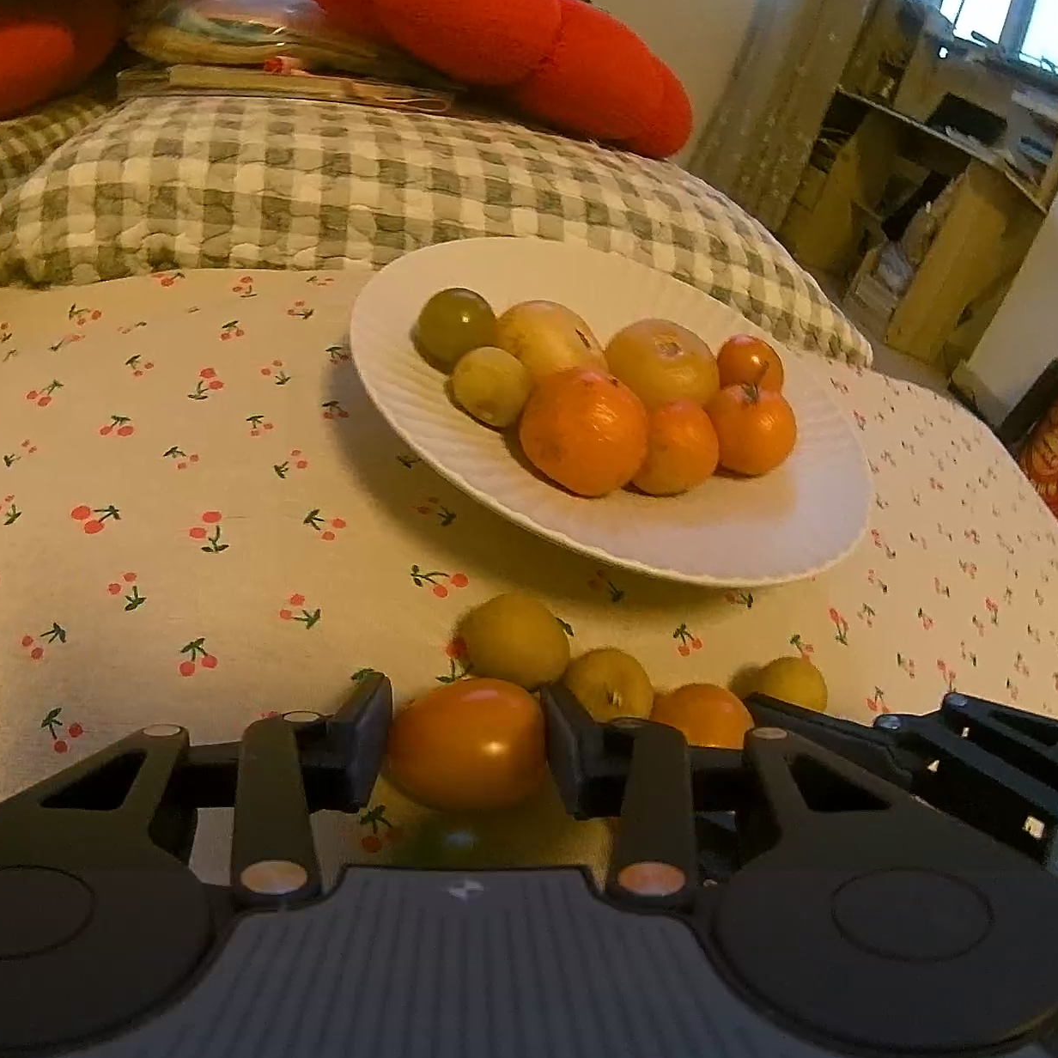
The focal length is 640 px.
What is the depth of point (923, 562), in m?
0.27
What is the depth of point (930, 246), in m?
1.32
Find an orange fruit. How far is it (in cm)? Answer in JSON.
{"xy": [580, 431], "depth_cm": 19.0}
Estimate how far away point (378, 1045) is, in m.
0.04
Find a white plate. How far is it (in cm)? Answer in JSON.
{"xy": [795, 520], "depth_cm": 20.4}
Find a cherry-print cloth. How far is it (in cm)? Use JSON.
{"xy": [137, 501], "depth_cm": 19.2}
